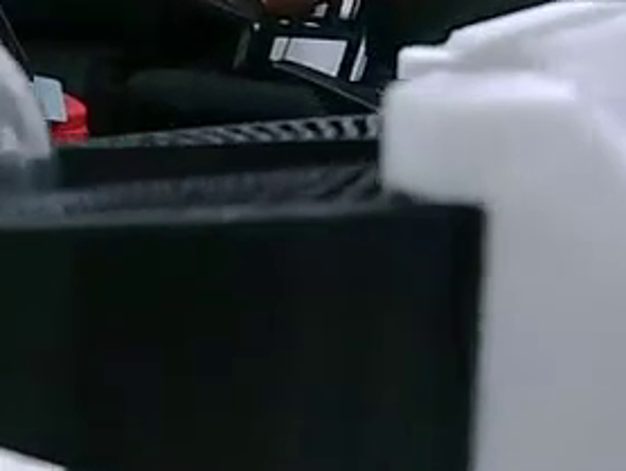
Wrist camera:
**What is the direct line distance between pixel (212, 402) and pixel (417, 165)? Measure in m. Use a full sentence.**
The Euclidean distance from pixel (212, 402) to pixel (417, 165) measures 0.02 m.

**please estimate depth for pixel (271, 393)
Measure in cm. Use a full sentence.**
The distance between the lens and pixel (271, 393) is 7 cm.

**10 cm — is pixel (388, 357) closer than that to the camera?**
yep

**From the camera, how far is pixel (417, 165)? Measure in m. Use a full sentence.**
The camera sees pixel (417, 165) at a depth of 0.06 m.

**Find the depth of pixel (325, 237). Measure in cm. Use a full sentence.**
The camera sees pixel (325, 237) at a depth of 6 cm.

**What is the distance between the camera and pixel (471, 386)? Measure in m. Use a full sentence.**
The camera is separated from pixel (471, 386) by 0.06 m.

